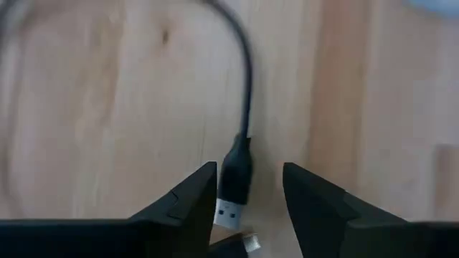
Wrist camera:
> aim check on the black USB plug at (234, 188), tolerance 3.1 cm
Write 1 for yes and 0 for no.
1
